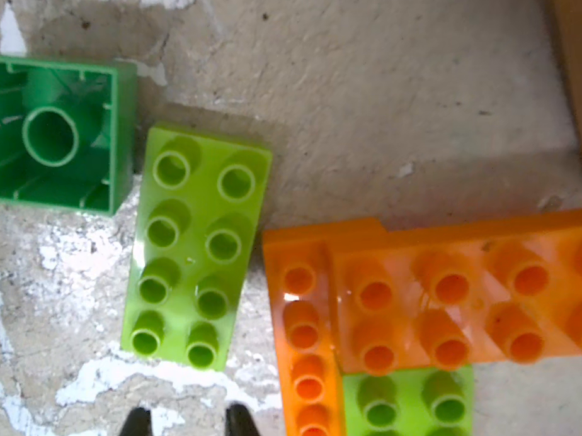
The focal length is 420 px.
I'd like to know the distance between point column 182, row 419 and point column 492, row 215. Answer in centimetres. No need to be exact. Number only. 11
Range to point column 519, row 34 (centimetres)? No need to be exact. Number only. 11
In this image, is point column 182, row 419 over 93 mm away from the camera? yes
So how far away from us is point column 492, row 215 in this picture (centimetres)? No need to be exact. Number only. 13
